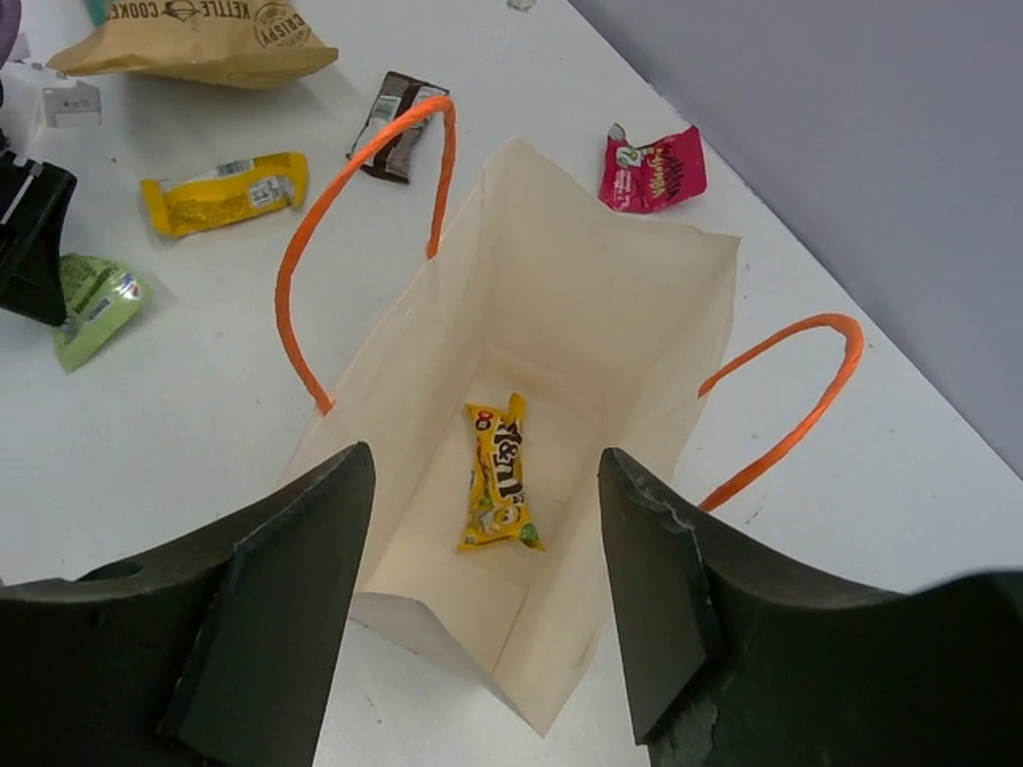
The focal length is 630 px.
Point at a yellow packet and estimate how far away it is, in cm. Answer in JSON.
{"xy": [240, 190], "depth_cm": 52.7}
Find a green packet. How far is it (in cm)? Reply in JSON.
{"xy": [104, 294], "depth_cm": 47.4}
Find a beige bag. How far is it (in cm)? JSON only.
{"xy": [240, 43], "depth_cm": 49.7}
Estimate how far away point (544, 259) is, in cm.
32.5
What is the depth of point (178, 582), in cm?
6.9
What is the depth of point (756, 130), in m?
0.591
